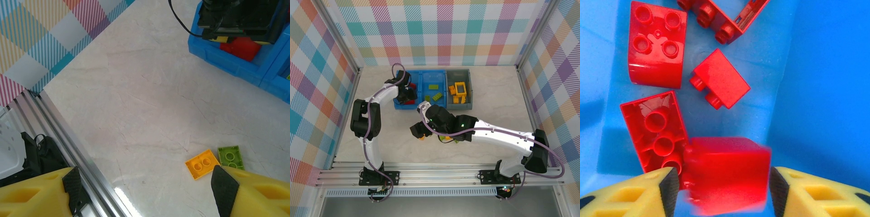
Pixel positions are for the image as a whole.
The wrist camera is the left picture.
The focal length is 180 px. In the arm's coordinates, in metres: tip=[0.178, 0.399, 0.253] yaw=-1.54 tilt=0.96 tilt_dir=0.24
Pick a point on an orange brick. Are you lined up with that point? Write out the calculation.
Orange brick: pixel (202, 165)
Spot straight below the gripper: (186, 191)
Gap right in the picture ~ 0.032 m
Gap up in the picture ~ 0.038 m
Picture right, in the arm's axes = (cos(yaw), sin(yaw)) = (cos(-1.54), sin(-1.54)) = (0.031, -1.000)
Picture up, in the arm's axes = (-sin(yaw), cos(yaw)) = (1.000, 0.031)
Move = gap right * picture right + gap up * picture up = 0.032 * (0.031, -1.000) + 0.038 * (1.000, 0.031) = (0.039, -0.031) m
Target = tip + move = (0.178, 0.399) + (0.039, -0.031) = (0.217, 0.368) m
Length of the move = sqrt(0.039**2 + (-0.031)**2) = 0.050 m
Lined up (within 0.02 m)? 0.050 >= 0.02, so no
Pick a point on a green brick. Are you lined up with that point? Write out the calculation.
Green brick: pixel (229, 156)
Spot straight below the gripper: (186, 191)
Gap right in the picture ~ 0.076 m
Gap up in the picture ~ 0.048 m
Picture right, in the arm's axes = (cos(yaw), sin(yaw)) = (cos(-1.54), sin(-1.54)) = (0.031, -1.000)
Picture up, in the arm's axes = (-sin(yaw), cos(yaw)) = (1.000, 0.031)
Move = gap right * picture right + gap up * picture up = 0.076 * (0.031, -1.000) + 0.048 * (1.000, 0.031) = (0.050, -0.075) m
Target = tip + move = (0.178, 0.399) + (0.050, -0.075) = (0.228, 0.324) m
Length of the move = sqrt(0.050**2 + (-0.075)**2) = 0.090 m
Lined up (within 0.02 m)? 0.090 >= 0.02, so no
